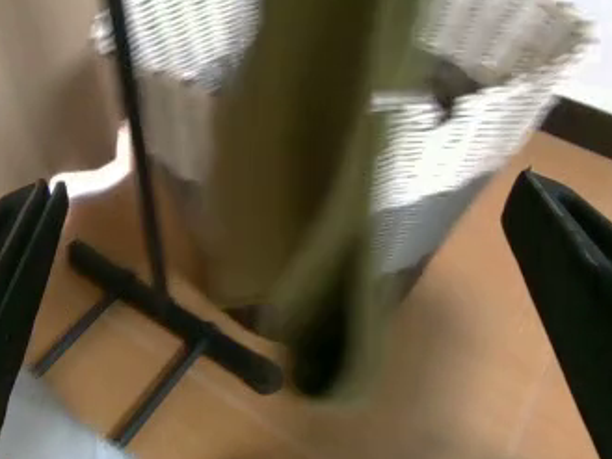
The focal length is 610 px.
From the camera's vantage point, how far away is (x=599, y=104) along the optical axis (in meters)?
1.202

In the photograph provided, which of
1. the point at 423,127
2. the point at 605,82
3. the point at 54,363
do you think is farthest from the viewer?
the point at 605,82

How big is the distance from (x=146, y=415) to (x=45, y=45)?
501 millimetres

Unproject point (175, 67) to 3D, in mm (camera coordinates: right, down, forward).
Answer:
(-147, -182, 666)

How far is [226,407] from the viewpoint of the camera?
0.841 metres

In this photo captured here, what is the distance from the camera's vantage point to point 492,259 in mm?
1065

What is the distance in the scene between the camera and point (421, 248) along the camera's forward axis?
755 millimetres

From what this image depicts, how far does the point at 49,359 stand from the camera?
2.694 feet

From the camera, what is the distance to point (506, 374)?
92.9 centimetres

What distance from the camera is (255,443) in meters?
0.817

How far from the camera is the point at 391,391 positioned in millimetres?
893

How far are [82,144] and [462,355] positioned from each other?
64.7 centimetres

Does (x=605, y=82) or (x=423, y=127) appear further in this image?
(x=605, y=82)

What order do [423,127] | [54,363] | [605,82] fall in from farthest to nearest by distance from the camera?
[605,82] > [54,363] > [423,127]

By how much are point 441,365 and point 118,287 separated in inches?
19.57

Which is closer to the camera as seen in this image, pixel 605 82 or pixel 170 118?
pixel 170 118

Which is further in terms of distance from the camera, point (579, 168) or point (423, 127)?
point (579, 168)

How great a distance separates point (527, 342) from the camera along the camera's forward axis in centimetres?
97.1

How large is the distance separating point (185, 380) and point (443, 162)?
477 mm

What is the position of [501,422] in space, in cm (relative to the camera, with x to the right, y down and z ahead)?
(27.0, 27.0, 88.3)

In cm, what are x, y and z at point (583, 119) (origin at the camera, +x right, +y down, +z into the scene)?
(52.0, -20.9, 120.7)

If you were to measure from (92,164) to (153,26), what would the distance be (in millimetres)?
356

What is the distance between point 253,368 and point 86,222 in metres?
0.373
